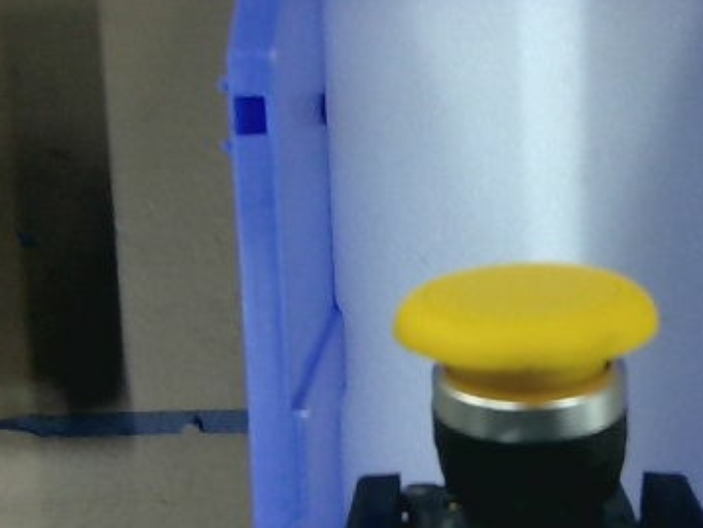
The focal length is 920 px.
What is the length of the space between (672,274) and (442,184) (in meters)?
0.097

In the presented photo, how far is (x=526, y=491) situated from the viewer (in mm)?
143

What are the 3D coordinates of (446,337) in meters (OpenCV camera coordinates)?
(0.015, 0.012, 0.149)

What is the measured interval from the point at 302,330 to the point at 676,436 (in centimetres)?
17.1

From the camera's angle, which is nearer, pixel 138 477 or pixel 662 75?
pixel 662 75

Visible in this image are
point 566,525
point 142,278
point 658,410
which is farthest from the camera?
point 142,278

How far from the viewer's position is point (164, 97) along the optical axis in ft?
1.245

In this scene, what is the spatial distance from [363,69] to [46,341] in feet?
0.582

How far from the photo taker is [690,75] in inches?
13.12

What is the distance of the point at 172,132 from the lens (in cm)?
38.2

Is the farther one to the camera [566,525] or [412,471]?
[412,471]

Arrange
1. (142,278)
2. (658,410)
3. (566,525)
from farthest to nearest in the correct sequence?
(142,278) > (658,410) > (566,525)

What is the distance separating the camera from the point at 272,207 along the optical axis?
24.2 cm

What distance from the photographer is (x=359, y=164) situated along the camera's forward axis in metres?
0.348

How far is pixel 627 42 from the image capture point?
1.094 ft

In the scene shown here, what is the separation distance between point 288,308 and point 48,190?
0.177m

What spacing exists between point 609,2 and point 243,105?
0.166m

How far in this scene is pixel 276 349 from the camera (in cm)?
25.0

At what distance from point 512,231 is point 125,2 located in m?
0.180

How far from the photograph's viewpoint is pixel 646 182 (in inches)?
13.43

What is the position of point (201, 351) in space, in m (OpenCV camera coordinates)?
(-0.062, 0.036, 0.398)

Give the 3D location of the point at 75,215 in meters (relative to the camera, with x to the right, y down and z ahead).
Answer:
(-0.112, -0.020, 0.391)

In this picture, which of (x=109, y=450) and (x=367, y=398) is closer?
(x=367, y=398)
